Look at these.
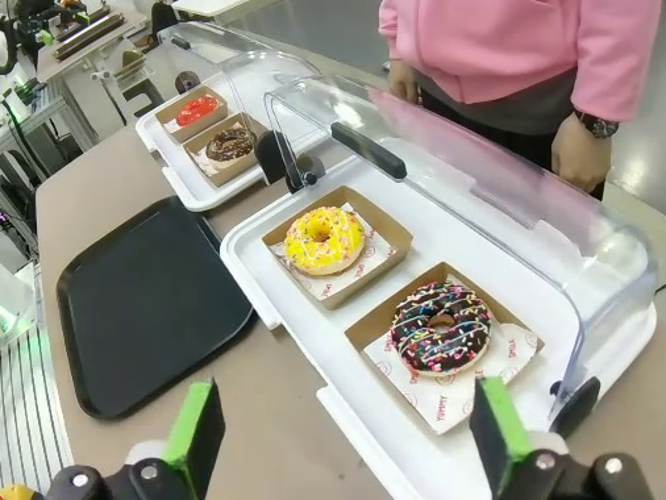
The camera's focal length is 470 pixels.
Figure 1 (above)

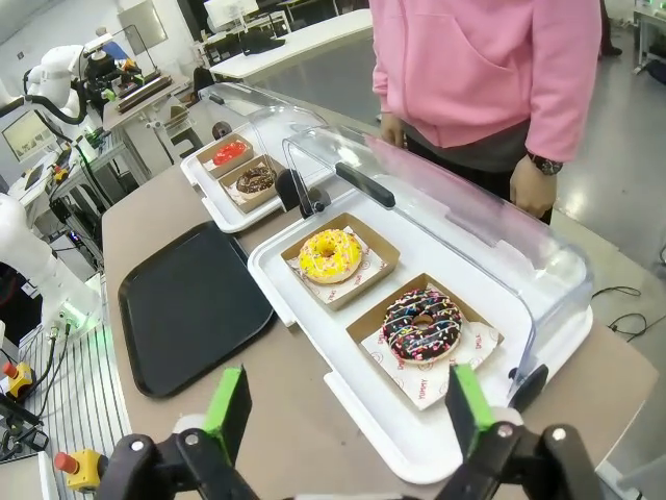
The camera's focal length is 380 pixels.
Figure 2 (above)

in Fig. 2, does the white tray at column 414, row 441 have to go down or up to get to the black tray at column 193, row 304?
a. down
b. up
b
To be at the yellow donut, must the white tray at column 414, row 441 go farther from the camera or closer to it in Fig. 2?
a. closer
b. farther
b
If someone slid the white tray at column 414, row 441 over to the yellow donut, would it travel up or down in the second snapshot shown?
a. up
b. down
a
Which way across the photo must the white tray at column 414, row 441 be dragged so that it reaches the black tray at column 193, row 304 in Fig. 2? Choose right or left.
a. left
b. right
a
